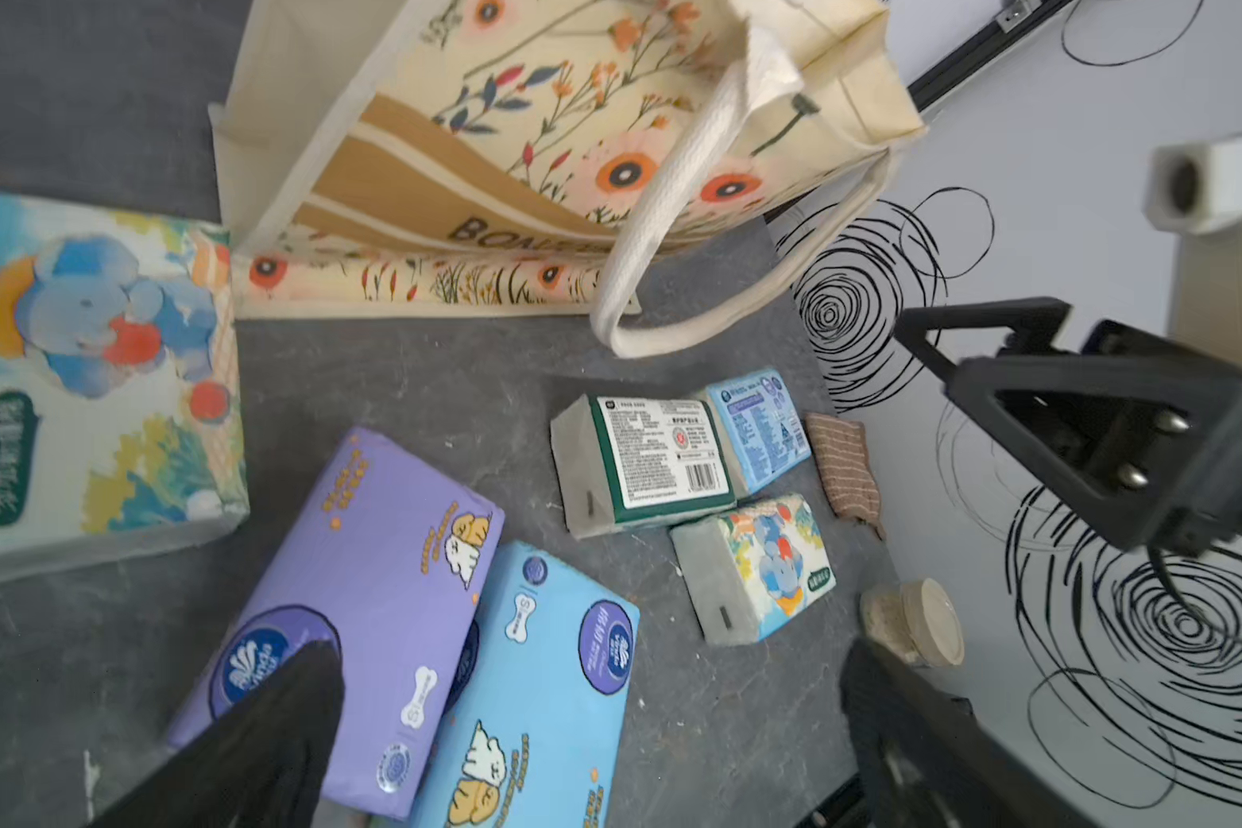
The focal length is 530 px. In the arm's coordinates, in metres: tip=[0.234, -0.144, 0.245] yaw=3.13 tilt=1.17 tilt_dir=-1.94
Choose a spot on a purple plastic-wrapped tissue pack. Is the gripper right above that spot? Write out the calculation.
Purple plastic-wrapped tissue pack: at (380, 567)
Where the gripper would land: (267, 700)
Offset right in the image ≈ 0.019 m
Offset up in the image ≈ 0.049 m
Image right, in the arm's axes = (cos(yaw), sin(yaw)) = (cos(3.13), sin(3.13)) = (-1.000, 0.012)
Image up, in the arm's axes = (-sin(yaw), cos(yaw)) = (-0.012, -1.000)
Move = offset right × image right + offset up × image up = 0.019 × (-1.000, 0.012) + 0.049 × (-0.012, -1.000) = (-0.020, -0.049) m
Goal = tip + move = (0.234, -0.144) + (-0.020, -0.049) = (0.214, -0.193) m
Length of the move = √((-0.020)² + (-0.049)²) = 0.053 m
Lined up (within 0.02 m)? 0.053 ≥ 0.02, so no
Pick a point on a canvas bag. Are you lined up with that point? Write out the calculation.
Canvas bag: at (507, 114)
Where the gripper would land: (267, 700)
Offset right in the image ≈ -0.004 m
Offset up in the image ≈ 0.211 m
Image right, in the arm's axes = (cos(yaw), sin(yaw)) = (cos(3.13), sin(3.13)) = (-1.000, 0.012)
Image up, in the arm's axes = (-sin(yaw), cos(yaw)) = (-0.012, -1.000)
Move = offset right × image right + offset up × image up = -0.004 × (-1.000, 0.012) + 0.211 × (-0.012, -1.000) = (0.001, -0.211) m
Goal = tip + move = (0.234, -0.144) + (0.001, -0.211) = (0.235, -0.355) m
Length of the move = √(0.001² + (-0.211)²) = 0.211 m
Lined up (within 0.02 m)? 0.211 ≥ 0.02, so no
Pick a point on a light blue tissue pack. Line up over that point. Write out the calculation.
Light blue tissue pack: at (751, 405)
Where the gripper would land: (267, 700)
Offset right in the image ≈ 0.336 m
Offset up in the image ≈ 0.232 m
Image right, in the arm's axes = (cos(yaw), sin(yaw)) = (cos(3.13), sin(3.13)) = (-1.000, 0.012)
Image up, in the arm's axes = (-sin(yaw), cos(yaw)) = (-0.012, -1.000)
Move = offset right × image right + offset up × image up = 0.336 × (-1.000, 0.012) + 0.232 × (-0.012, -1.000) = (-0.339, -0.228) m
Goal = tip + move = (0.234, -0.144) + (-0.339, -0.228) = (-0.105, -0.372) m
Length of the move = √((-0.339)² + (-0.228)²) = 0.409 m
Lined up already (within 0.02 m)? 0.409 ≥ 0.02, so no
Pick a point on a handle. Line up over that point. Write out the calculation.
Handle: at (761, 78)
Where the gripper would land: (267, 700)
Offset right in the image ≈ 0.053 m
Offset up in the image ≈ 0.182 m
Image right, in the arm's axes = (cos(yaw), sin(yaw)) = (cos(3.13), sin(3.13)) = (-1.000, 0.012)
Image up, in the arm's axes = (-sin(yaw), cos(yaw)) = (-0.012, -1.000)
Move = offset right × image right + offset up × image up = 0.053 × (-1.000, 0.012) + 0.182 × (-0.012, -1.000) = (-0.055, -0.181) m
Goal = tip + move = (0.234, -0.144) + (-0.055, -0.181) = (0.179, -0.325) m
Length of the move = √((-0.055)² + (-0.181)²) = 0.189 m
Lined up already (within 0.02 m)? 0.189 ≥ 0.02, so no
